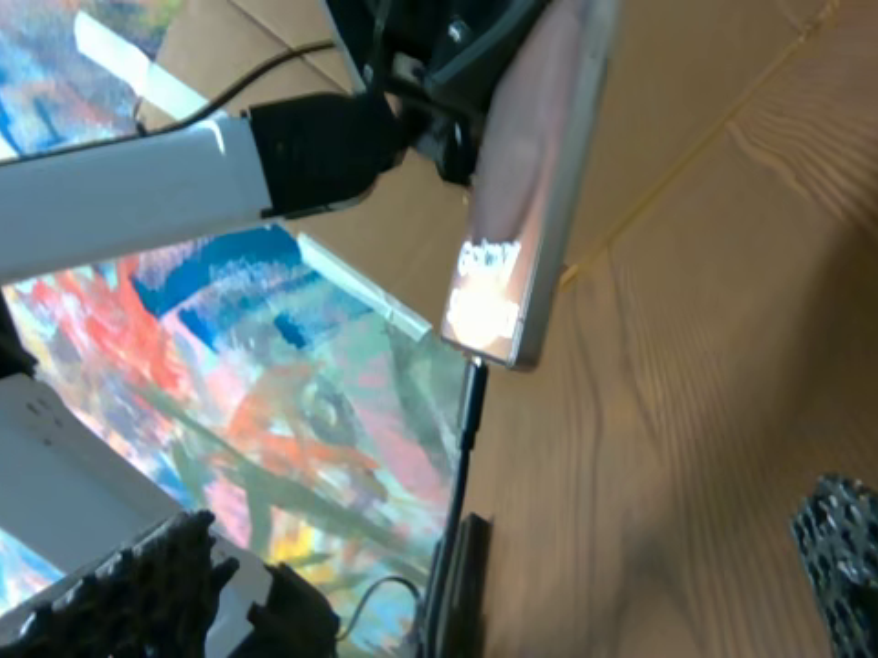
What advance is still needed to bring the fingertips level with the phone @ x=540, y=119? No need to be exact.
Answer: 112 millimetres in the pointing direction.
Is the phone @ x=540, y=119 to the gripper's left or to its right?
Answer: Hmm, right.
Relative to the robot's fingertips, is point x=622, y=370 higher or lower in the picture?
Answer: In the picture, point x=622, y=370 appears higher than the robot's fingertips.
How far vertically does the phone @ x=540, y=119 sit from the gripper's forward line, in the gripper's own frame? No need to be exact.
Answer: The phone @ x=540, y=119 is 54 millimetres up.
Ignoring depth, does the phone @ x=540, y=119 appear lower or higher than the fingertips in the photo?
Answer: In the photo, the phone @ x=540, y=119 appears higher than the fingertips.
